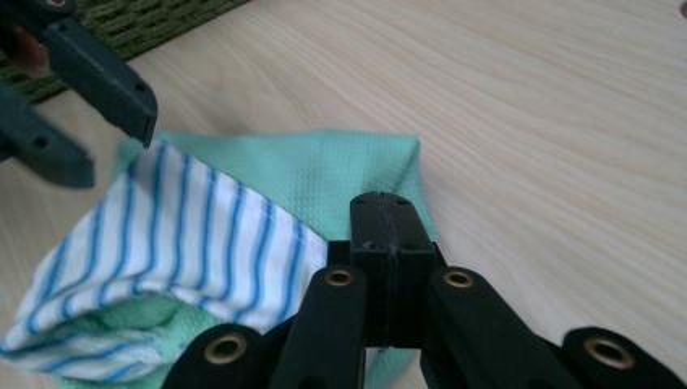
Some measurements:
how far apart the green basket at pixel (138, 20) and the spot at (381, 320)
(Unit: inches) The direct distance between the green basket at pixel (138, 20) and the spot at (381, 320) works out to 12.1in.
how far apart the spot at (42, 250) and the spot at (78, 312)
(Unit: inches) The direct distance between the spot at (42, 250) and the spot at (78, 312) works out to 3.1in.
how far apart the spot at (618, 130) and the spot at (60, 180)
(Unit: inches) The direct distance between the spot at (618, 130) and the spot at (60, 180) works out to 9.9in.
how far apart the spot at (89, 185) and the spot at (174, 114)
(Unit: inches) The direct distance between the spot at (89, 185) and the spot at (174, 114) works out to 5.9in.
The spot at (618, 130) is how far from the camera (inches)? In this image, the depth of the spot at (618, 130) is roughly 7.4in.
